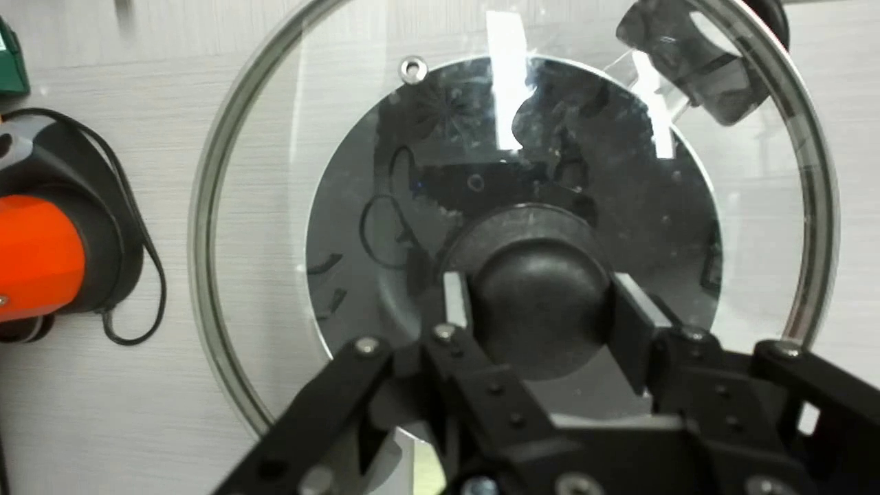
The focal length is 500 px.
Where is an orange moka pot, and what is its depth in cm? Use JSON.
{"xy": [37, 255], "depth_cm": 39.9}
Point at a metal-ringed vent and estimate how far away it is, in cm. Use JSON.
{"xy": [412, 69], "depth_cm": 21.3}
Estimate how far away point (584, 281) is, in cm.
16.2
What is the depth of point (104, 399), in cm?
53.5
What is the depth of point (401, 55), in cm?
21.2
